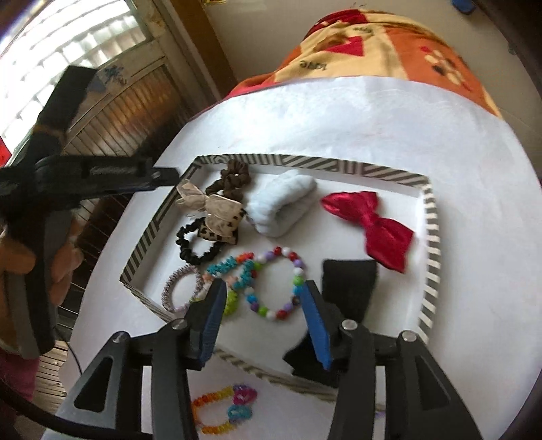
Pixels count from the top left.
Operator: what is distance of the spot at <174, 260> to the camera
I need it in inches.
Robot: The depth is 10.0 inches.
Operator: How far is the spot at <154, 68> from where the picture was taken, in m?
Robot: Roughly 0.390 meters.
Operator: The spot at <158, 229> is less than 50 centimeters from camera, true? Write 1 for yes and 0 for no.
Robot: 1
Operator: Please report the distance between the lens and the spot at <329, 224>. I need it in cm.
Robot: About 21.5 centimeters from the camera.
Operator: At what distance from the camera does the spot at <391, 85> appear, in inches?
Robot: It's about 8.9 inches away.
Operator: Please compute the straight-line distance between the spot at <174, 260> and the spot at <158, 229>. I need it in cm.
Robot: Straight line: 5.5 centimeters.
